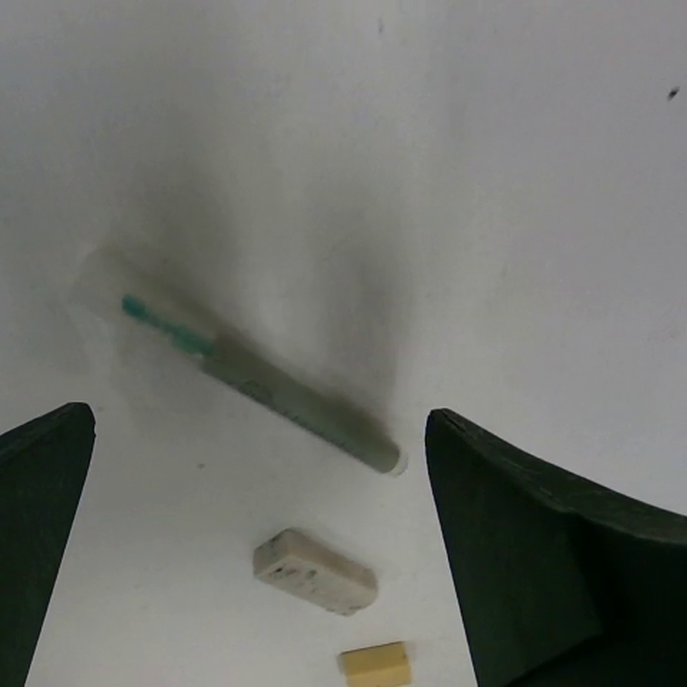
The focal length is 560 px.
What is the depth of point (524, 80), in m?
0.12
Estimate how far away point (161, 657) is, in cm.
26.5
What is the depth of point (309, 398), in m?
0.17
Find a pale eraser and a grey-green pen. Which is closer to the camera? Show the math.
Pale eraser: at (314, 571), depth: about 21.4 cm
Grey-green pen: at (254, 384), depth: about 16.3 cm
Comparison: 16.3 < 21.4
Closer: grey-green pen
